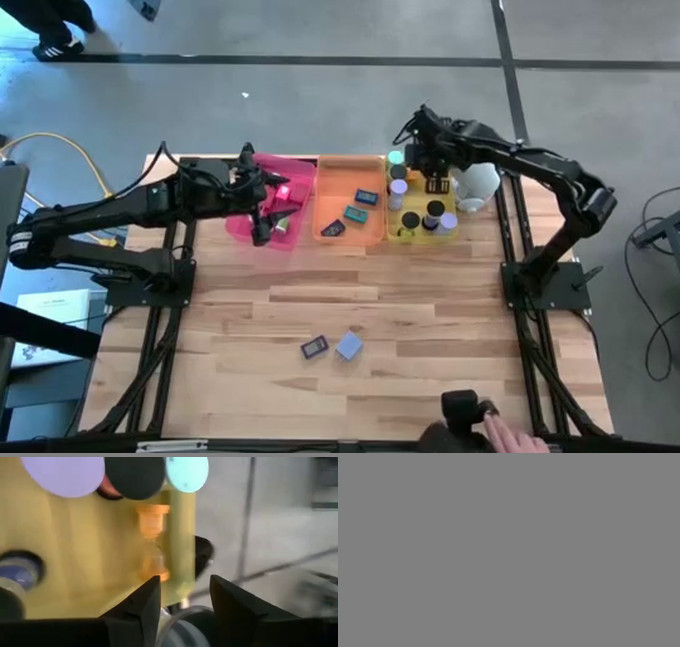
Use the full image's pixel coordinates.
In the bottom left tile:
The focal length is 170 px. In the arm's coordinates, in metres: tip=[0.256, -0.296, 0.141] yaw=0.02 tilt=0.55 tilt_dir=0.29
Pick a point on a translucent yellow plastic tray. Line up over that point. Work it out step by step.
Translucent yellow plastic tray: at (79, 552)
Going straight down, the gripper lands at: (125, 545)
Error right in the picture ≈ -0.056 m
Error up in the picture ≈ -0.004 m
Picture right, in the arm's axes = (cos(yaw), sin(yaw)) = (cos(0.02), sin(0.02)) = (1.000, 0.020)
Picture up, in the arm's axes = (-sin(yaw), cos(yaw)) = (-0.020, 1.000)
Move = error right × picture right + error up × picture up = -0.056 × (1.000, 0.020) + (-0.004) × (-0.020, 1.000) = (-0.056, -0.005) m
Goal = tip + move = (0.256, -0.296) + (-0.056, -0.005) = (0.200, -0.301) m
Distance to move = √((-0.056)² + (-0.005)²) = 0.056 m
Lined up before the move (within 0.02 m)? 0.056 ≥ 0.02, so no
